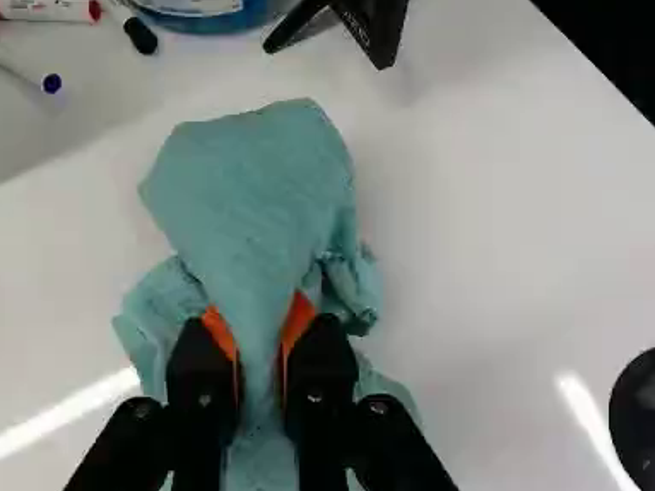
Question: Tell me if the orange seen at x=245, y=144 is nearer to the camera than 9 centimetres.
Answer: Not in view.

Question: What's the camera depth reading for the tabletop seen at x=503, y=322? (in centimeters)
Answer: About 26.0 centimetres.

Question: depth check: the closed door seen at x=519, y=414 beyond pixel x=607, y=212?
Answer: Not found.

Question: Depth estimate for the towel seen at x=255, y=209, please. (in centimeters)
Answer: About 14.6 centimetres.

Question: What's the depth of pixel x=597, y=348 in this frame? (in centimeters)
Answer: About 25.8 centimetres.

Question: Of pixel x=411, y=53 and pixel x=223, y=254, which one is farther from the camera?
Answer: Pixel x=411, y=53.

